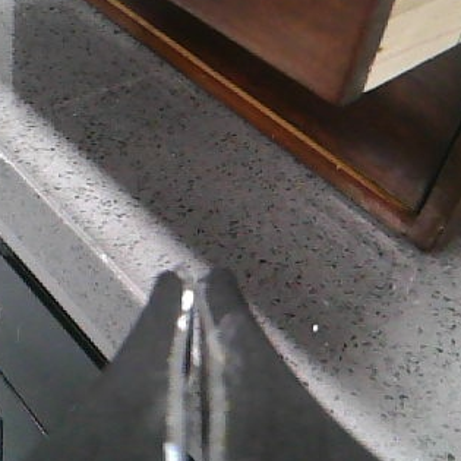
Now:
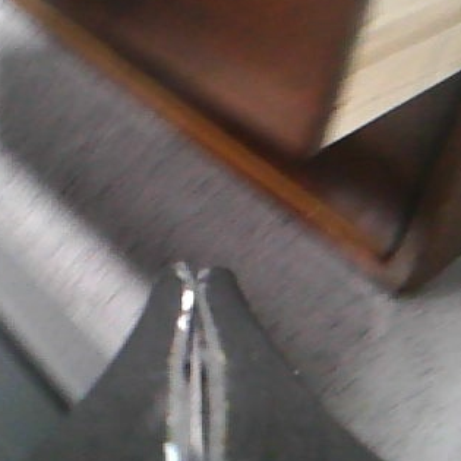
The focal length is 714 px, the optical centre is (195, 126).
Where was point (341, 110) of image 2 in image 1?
[380, 55]
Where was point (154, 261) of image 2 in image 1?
[176, 211]
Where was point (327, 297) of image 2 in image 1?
[350, 253]
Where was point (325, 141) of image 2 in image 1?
[362, 87]
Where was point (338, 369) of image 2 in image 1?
[362, 325]
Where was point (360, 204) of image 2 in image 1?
[387, 159]
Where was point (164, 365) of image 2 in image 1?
on the gripper
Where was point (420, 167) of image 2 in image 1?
[452, 122]
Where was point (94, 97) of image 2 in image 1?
[114, 49]
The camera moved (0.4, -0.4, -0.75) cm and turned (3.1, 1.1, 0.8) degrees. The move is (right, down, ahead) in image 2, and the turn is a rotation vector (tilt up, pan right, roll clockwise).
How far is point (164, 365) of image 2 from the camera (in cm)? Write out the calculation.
Same point in image 1: it moves with the camera, so can't triangulate
Depth ≈ 8.4 cm
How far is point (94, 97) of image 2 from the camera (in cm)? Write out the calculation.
Same point in image 1: (114, 49)
Lens distortion: small
Corrected for the turn = (114, 49) rotated by (-3.1, -1.1, -0.8) degrees = (100, 89)
Parallax in y = 89 − 97 = -8 px, too small to triangulate
Depth ≈ 42.1 cm
